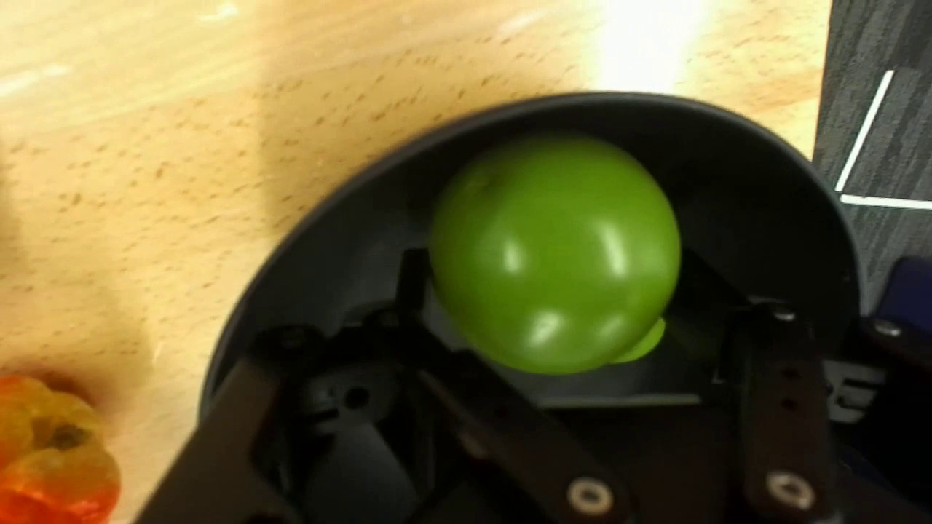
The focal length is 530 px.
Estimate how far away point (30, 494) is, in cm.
13.2
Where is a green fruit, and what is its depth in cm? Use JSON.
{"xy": [561, 240], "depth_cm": 12.6}
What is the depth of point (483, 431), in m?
0.08
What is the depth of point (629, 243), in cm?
12.7
